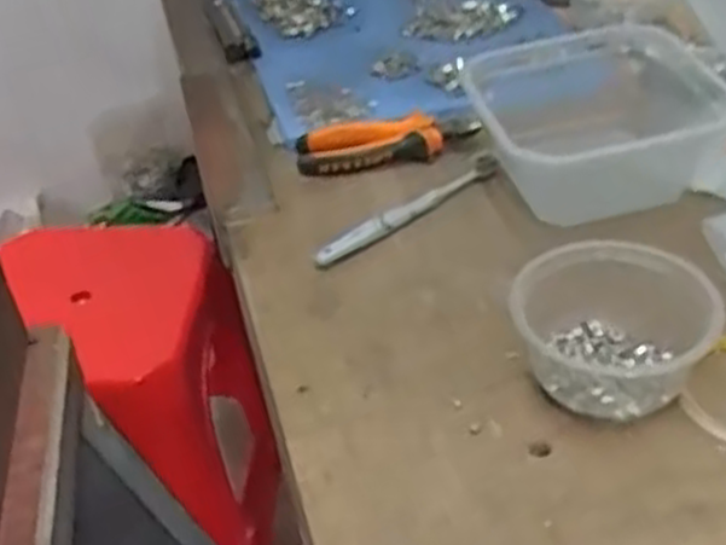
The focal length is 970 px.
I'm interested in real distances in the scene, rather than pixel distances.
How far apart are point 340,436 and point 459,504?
8.4 cm

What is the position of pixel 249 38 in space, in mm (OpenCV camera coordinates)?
(-110, -227, 937)

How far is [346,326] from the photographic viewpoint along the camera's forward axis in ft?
2.098

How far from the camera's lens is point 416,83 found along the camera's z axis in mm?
869

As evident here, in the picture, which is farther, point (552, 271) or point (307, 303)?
point (307, 303)

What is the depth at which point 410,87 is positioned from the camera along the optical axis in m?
0.862

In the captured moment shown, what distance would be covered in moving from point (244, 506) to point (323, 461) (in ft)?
2.169

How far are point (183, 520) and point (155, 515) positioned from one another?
0.052m

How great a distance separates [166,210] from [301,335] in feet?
3.378

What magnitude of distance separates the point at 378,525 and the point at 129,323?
61.9 cm

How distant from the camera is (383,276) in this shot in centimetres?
67.3

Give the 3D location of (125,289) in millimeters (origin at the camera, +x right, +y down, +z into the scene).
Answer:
(-271, 19, 1096)

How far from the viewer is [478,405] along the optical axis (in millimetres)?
580

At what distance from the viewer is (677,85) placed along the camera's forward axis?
78.3cm

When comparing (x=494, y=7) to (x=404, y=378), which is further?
(x=494, y=7)

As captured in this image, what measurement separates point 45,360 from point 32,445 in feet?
0.243

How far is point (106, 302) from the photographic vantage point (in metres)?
1.093

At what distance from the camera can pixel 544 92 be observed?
2.587 ft

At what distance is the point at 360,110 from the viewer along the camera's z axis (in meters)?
0.829

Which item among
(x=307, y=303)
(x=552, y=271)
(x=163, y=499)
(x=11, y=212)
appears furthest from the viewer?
(x=11, y=212)

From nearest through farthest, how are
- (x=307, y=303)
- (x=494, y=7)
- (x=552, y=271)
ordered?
(x=552, y=271), (x=307, y=303), (x=494, y=7)

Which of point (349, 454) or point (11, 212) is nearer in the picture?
point (349, 454)

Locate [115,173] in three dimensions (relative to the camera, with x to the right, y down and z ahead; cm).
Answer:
(-42.0, -16.8, 163.3)
